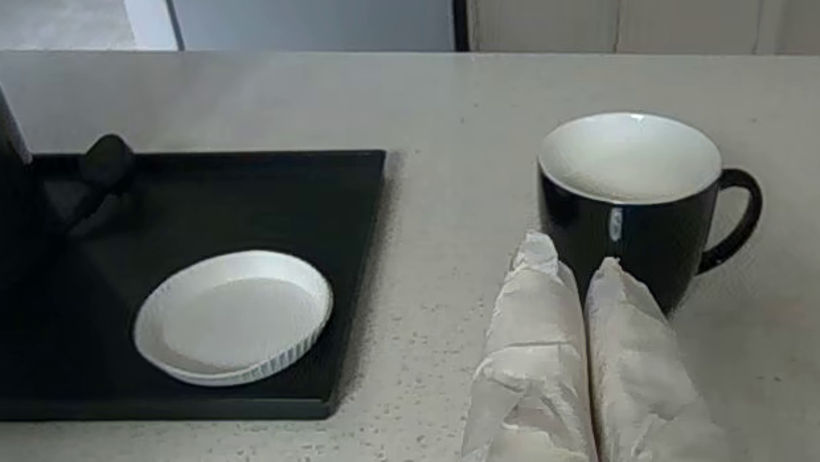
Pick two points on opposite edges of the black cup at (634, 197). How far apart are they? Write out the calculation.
Actual span ≈ 10.5 cm
Opposite edges: (569, 122), (699, 271)
Span in the image = √((699 − 569)² + (271 − 122)²) = 198 px
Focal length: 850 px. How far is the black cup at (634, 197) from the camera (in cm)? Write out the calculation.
Distance from the camera = focal length × actual span / span in the image = 850 × 10.5 / 198 = 45.1 cm
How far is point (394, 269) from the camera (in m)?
0.505
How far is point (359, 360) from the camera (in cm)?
44.9
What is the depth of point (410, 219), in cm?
54.0
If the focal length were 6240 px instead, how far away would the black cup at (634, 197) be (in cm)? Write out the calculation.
Distance from the camera = focal length × actual span / span in the image = 6240 × 10.5 / 198 = 330.9 cm
